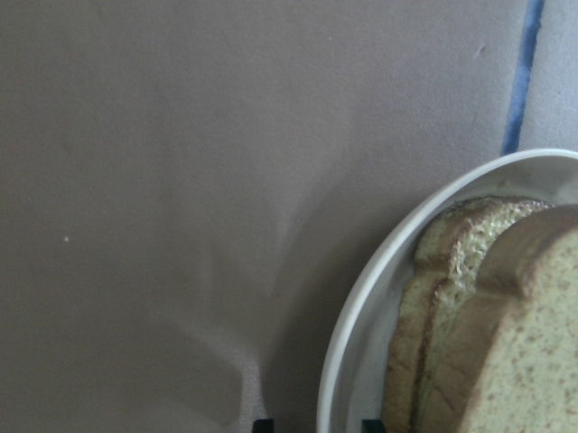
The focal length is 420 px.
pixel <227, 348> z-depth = 16 centimetres
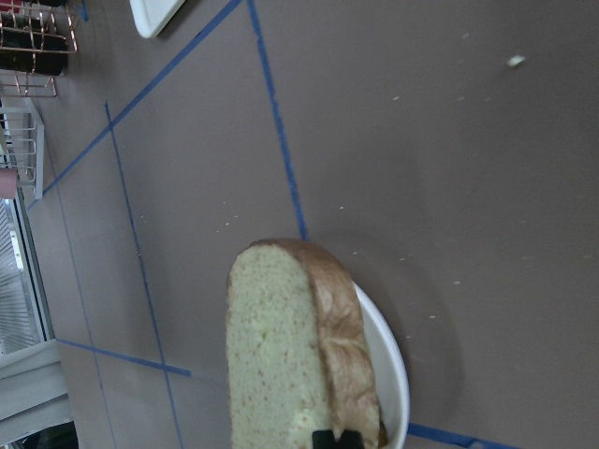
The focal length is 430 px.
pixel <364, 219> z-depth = 34 centimetres
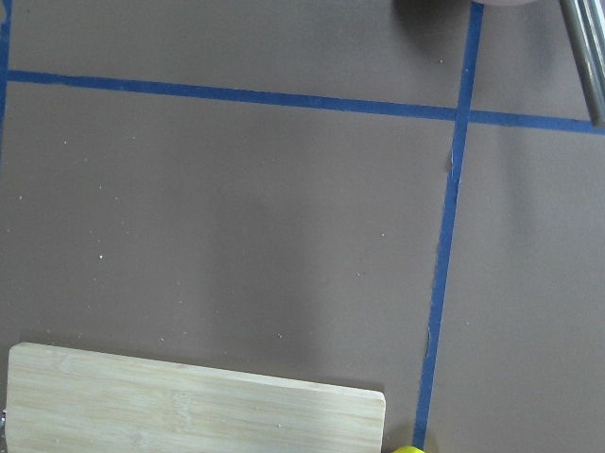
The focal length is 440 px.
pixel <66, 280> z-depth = 40 centimetres
